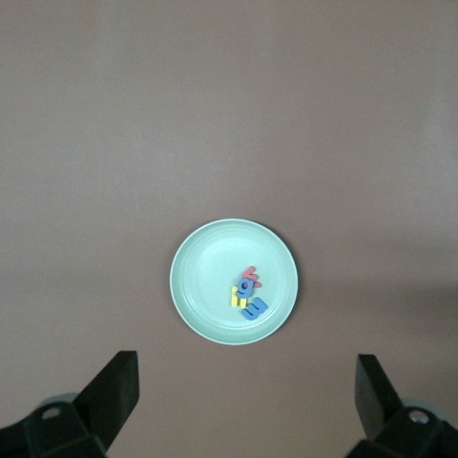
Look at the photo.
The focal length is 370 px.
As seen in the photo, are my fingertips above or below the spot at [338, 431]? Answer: Above
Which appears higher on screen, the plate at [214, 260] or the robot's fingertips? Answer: The plate at [214, 260]
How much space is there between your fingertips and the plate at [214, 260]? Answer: About 43.8 cm
